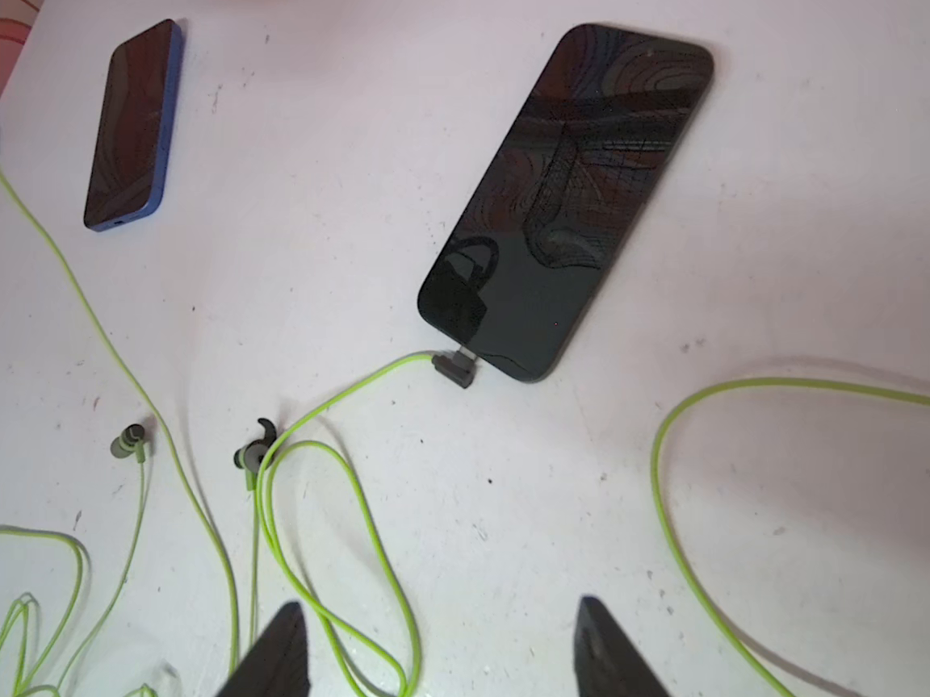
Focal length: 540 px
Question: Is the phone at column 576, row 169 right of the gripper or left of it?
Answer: For the phone at column 576, row 169, it's right.

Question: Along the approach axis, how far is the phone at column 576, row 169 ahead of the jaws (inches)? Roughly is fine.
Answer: 7 in or so.

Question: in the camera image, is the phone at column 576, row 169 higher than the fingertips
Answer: Yes.

